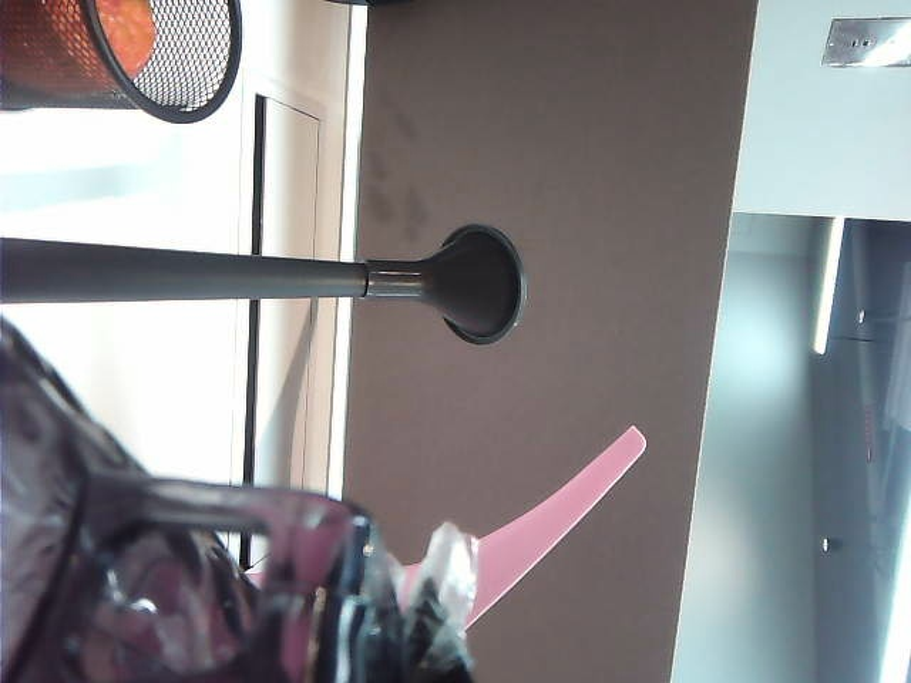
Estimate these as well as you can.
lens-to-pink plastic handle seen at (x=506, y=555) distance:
395 millimetres
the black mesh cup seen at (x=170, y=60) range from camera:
296 millimetres
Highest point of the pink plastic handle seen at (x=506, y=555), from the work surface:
289 millimetres
